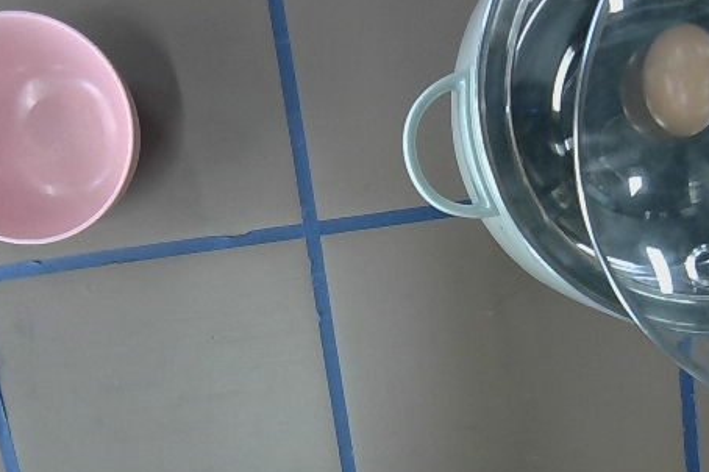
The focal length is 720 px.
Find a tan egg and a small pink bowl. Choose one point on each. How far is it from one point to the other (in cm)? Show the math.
Tan egg: pixel (681, 64), depth ≈ 39.0 cm
Small pink bowl: pixel (22, 114), depth ≈ 46.3 cm
Gap in the image plane ≈ 39.4 cm
Depth gap = 46.3 − 39.0 = 7.3 cm
Distance = √(gap in the image plane² + depth gap²) = √(39.4² + 7.3²) = 40.1 cm
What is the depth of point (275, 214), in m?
0.481
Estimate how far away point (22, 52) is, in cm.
44.0
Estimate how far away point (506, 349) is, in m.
0.492
